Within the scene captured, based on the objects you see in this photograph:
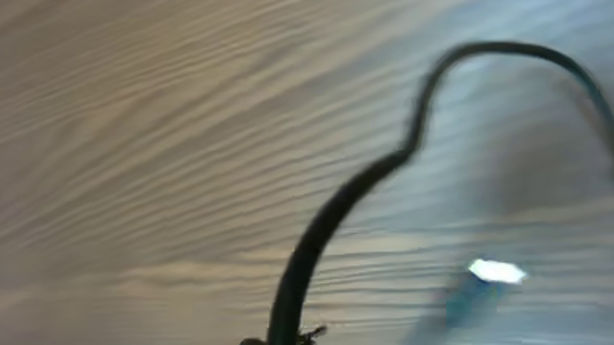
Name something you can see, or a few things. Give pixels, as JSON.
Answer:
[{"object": "cable", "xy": [345, 198]}]

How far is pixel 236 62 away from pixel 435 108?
125 millimetres

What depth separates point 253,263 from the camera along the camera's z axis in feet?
1.097

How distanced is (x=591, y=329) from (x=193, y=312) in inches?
9.65

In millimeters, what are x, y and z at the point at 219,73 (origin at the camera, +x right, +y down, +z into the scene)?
(-56, -63, 326)

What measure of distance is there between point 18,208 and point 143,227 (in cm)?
13.4

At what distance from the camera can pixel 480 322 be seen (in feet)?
0.925

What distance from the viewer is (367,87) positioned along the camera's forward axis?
289mm

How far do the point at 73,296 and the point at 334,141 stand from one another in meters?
0.260

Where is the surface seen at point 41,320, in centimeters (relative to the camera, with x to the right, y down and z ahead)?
(-22.6, 12.6, 42.7)

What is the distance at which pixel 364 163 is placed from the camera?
29.6 cm

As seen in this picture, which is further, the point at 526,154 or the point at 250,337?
the point at 250,337

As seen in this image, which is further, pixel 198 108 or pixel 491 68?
pixel 198 108

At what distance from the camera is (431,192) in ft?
0.929

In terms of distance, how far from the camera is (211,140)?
334mm

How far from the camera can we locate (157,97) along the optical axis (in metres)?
0.348

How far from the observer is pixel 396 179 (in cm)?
29.0

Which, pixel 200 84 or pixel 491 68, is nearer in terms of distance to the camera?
pixel 491 68
